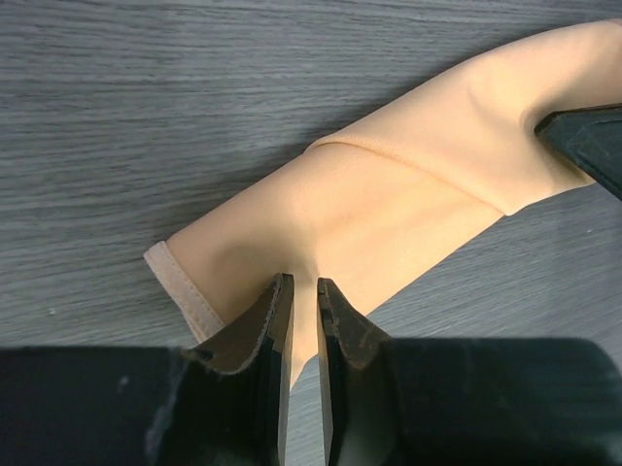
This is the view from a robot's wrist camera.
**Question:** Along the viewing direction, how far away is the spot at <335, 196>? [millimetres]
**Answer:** Somewhere near 149 millimetres.

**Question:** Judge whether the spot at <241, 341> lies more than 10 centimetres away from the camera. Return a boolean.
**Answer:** False

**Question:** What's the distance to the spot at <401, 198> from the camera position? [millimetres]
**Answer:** It's 164 millimetres away.

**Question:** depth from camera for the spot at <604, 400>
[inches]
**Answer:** That's 1.2 inches.

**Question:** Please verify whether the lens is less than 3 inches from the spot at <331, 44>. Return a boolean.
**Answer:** False

